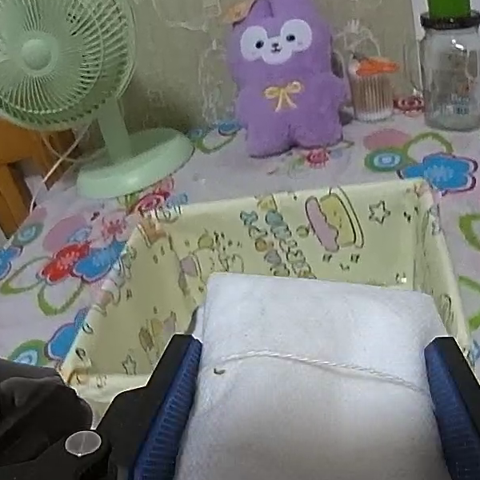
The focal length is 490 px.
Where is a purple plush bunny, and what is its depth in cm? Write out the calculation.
Pixel: (292, 94)
Opposite edges: (233, 78), (330, 62)
Span in pixels = √((330 − 233)² + (78 − 62)²) = 98 px
Actual span ≈ 12.5 cm
Depth = focal length × actual span ÷ span in pixels = 490 × 12.5 ÷ 98 = 62.5 cm
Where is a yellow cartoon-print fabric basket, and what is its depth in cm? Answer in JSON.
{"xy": [358, 232], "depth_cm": 33.2}
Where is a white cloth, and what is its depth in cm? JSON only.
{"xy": [310, 474], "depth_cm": 9.3}
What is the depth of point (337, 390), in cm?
10.8
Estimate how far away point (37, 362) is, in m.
0.371
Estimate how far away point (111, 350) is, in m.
0.259
